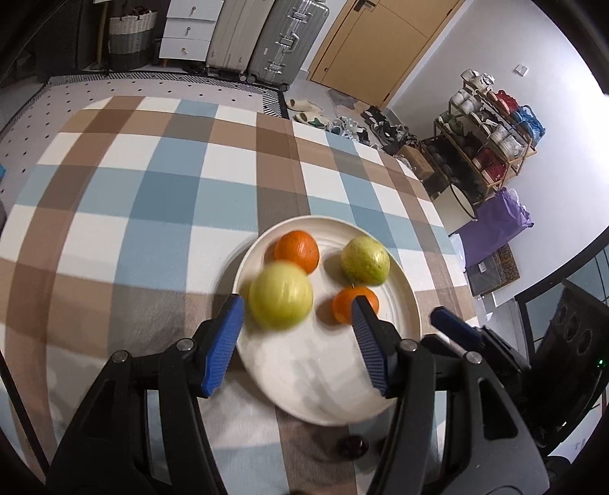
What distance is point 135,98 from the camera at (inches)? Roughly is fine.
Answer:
10 in, roughly.
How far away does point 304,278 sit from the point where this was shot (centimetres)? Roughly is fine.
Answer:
Close to 16 cm.
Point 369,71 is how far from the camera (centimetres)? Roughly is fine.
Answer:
That's 176 cm.
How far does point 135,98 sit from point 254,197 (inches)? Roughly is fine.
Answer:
About 11 in.
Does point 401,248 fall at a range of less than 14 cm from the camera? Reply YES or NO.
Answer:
NO
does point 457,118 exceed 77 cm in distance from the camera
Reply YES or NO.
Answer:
YES
